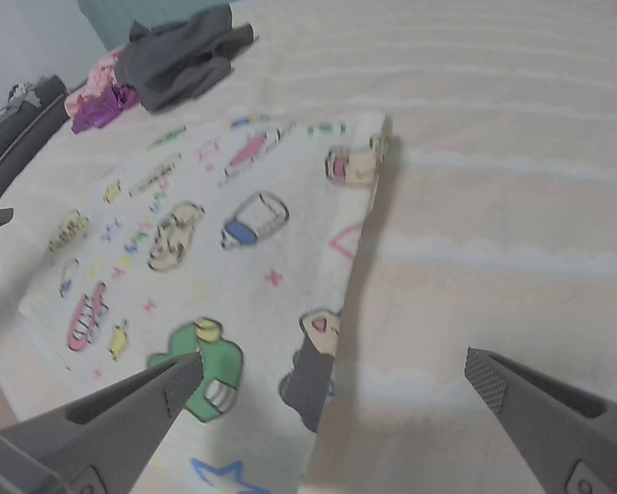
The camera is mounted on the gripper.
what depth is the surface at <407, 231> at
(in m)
Looks like 0.159 m.
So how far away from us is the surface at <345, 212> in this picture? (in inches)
It's about 5.7 in away.
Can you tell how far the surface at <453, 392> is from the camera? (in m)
The camera is 0.106 m from the surface at <453, 392>.
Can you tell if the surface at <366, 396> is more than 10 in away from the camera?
No
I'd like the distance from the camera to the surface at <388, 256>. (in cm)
It's about 15.4 cm away.
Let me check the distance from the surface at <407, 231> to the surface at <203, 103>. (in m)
Close to 0.333 m.
